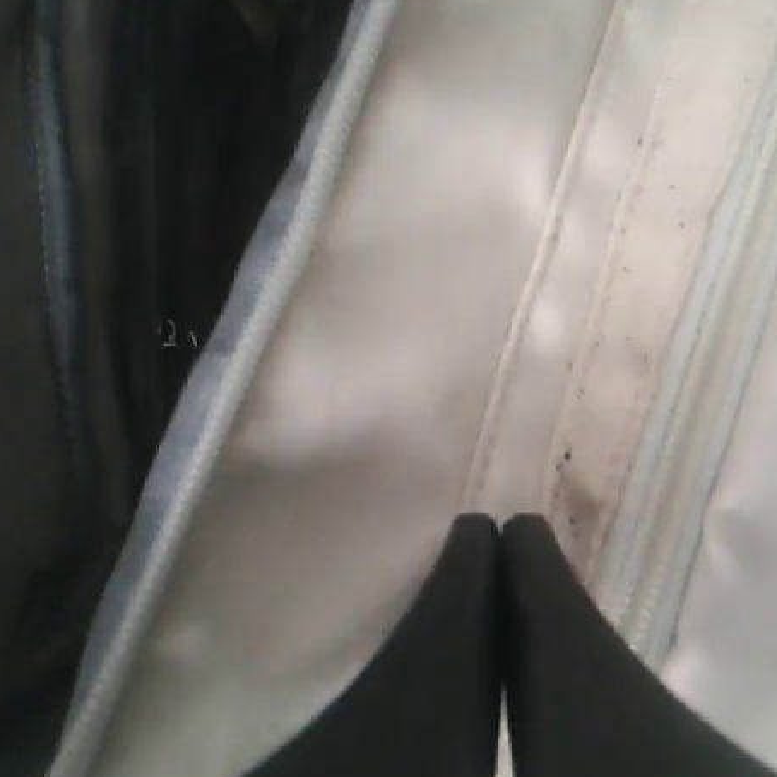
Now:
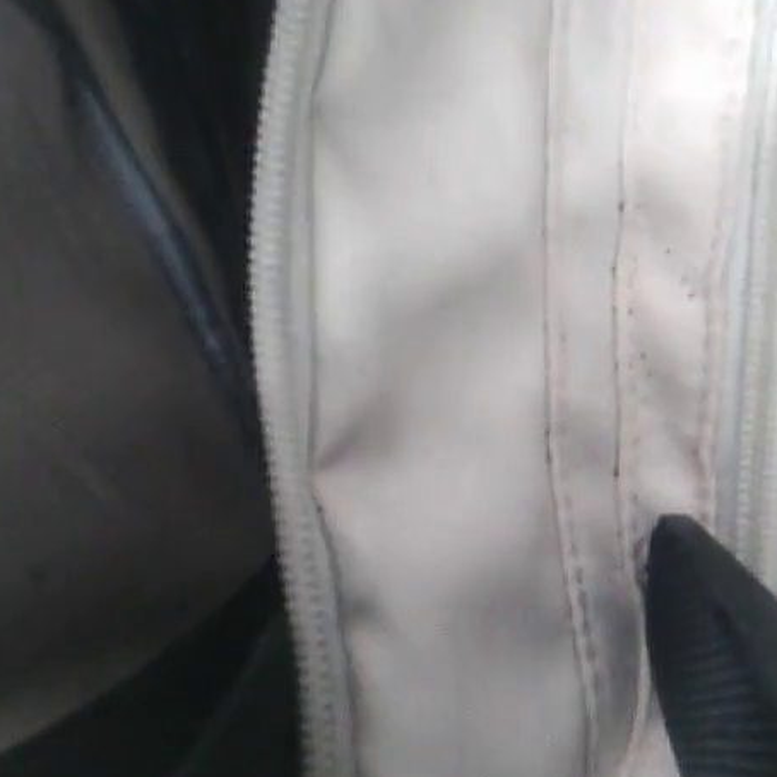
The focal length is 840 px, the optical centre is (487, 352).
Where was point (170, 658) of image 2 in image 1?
on the gripper
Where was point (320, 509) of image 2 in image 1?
moved
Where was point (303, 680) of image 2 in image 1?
on the gripper
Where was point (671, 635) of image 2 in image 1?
on the gripper
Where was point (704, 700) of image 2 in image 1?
on the gripper
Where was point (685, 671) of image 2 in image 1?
on the gripper
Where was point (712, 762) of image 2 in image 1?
on the gripper
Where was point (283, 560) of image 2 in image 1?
on the gripper
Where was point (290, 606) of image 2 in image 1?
on the gripper
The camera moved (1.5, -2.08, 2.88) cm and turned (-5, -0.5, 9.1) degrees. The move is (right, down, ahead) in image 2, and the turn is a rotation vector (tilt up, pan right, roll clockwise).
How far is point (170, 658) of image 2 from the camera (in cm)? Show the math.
Match in image 1: it moves with the camera, so can't triangulate
Depth by eye ≈ 8.1 cm
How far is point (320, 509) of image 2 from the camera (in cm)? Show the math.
Match in image 1: it moved, so can't triangulate
Depth by eye ≈ 10.3 cm
